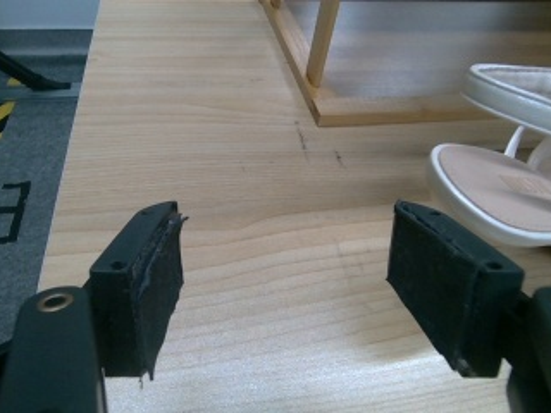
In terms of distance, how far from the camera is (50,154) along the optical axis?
3.394 ft

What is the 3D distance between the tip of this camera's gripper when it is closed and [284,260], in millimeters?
79

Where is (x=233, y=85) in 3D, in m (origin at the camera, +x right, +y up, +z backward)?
(-0.033, 0.093, -0.286)

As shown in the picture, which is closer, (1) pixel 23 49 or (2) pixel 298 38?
(2) pixel 298 38

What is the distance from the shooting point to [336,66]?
31.0 cm

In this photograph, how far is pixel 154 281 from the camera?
3.07 inches

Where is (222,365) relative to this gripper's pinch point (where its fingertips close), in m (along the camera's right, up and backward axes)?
(-0.022, -0.058, -0.039)

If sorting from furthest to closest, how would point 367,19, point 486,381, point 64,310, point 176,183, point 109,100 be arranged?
point 367,19, point 109,100, point 176,183, point 486,381, point 64,310

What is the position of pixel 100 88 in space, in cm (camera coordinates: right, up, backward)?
(-12.8, 8.7, -26.4)

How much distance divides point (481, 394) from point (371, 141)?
0.159m

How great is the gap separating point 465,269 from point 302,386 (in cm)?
10.1

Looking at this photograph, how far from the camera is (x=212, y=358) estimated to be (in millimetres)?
154

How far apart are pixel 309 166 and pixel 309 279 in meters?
0.081

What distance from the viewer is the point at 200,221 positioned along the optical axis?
0.199m

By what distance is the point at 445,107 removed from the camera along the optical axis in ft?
0.934

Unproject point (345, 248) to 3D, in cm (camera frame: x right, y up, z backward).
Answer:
(3.6, -2.2, -20.0)

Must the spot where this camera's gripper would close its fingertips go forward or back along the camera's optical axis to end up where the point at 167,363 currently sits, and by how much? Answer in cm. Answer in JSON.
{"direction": "forward", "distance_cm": 3.6}

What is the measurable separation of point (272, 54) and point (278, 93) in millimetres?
58

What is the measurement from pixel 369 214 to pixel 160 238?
0.156 m

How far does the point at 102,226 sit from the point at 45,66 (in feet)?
4.437

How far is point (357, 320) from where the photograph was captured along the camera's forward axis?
174 millimetres

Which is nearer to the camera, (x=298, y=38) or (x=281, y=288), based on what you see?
(x=281, y=288)

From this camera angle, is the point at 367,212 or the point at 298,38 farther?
the point at 298,38

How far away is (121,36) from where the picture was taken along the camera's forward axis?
0.313 metres

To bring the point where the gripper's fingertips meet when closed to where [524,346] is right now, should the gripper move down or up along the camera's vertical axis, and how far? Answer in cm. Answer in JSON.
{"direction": "down", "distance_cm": 1.7}

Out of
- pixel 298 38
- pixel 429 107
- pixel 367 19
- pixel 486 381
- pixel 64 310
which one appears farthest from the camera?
pixel 367 19

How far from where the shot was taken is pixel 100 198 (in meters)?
0.200
